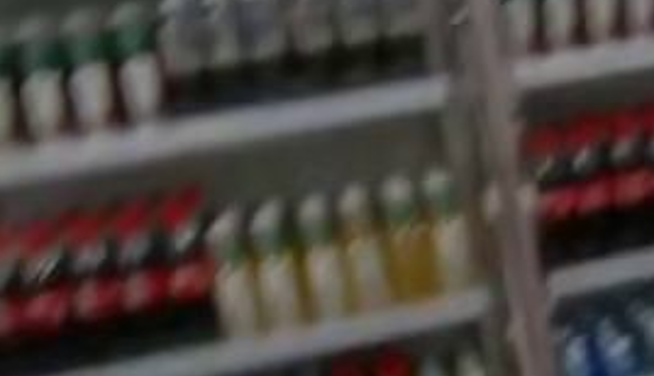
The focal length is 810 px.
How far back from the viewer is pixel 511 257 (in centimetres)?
122.2

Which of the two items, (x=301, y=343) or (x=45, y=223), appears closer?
(x=301, y=343)

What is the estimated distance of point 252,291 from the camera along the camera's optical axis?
4.392ft

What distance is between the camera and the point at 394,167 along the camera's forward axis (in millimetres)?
1634

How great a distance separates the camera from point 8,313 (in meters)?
1.342

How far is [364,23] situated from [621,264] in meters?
0.586

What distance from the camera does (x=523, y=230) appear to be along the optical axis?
47.80 inches

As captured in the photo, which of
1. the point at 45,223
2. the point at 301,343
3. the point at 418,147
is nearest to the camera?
the point at 301,343

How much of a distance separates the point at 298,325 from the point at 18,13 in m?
0.813

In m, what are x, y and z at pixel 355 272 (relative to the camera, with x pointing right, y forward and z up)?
(0.051, 1.337, -0.139)

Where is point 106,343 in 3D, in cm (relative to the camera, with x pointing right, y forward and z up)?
(-34.4, 136.8, -25.1)

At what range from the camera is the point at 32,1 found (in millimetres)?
1643

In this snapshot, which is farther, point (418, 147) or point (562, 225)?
point (418, 147)

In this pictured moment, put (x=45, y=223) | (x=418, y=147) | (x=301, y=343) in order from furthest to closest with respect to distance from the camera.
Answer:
1. (x=418, y=147)
2. (x=45, y=223)
3. (x=301, y=343)

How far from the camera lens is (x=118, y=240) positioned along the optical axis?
1353mm

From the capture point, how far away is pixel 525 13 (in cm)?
133.2

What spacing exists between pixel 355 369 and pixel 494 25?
64.4 centimetres

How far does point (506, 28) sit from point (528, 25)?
1.77 inches

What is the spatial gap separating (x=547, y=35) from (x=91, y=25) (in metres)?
0.722

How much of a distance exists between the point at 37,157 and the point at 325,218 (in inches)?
17.23

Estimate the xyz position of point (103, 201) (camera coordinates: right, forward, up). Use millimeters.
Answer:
(-410, 1641, -30)

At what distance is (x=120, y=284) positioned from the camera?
4.391ft
